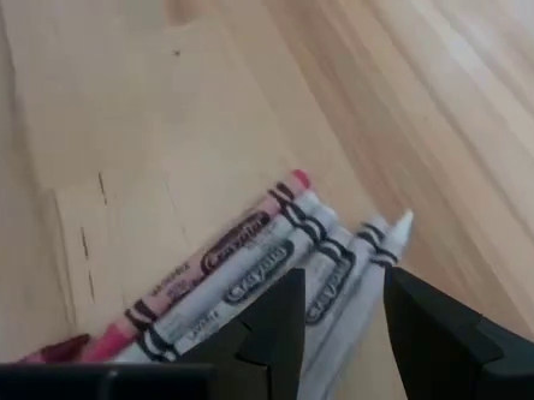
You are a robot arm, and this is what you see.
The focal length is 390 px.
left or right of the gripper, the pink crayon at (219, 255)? left
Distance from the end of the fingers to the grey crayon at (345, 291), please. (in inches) 0.8 in
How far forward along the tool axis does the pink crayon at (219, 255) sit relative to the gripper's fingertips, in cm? 2.3 cm
